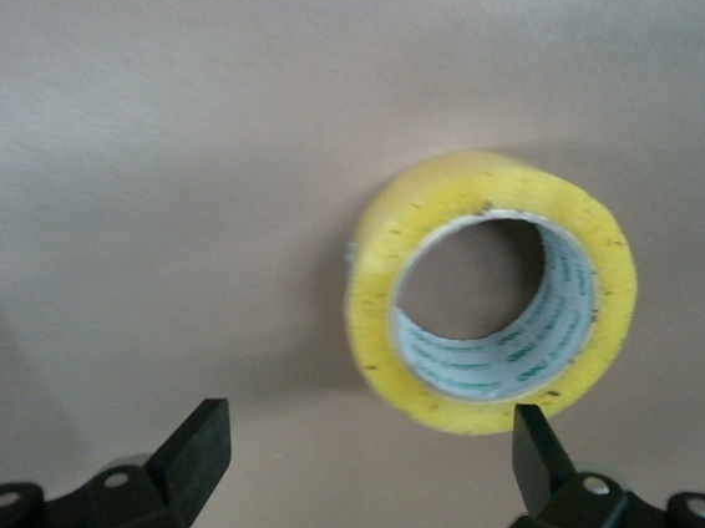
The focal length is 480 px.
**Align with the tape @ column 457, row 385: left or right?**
Right

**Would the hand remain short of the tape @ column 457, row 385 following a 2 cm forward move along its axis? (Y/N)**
Y

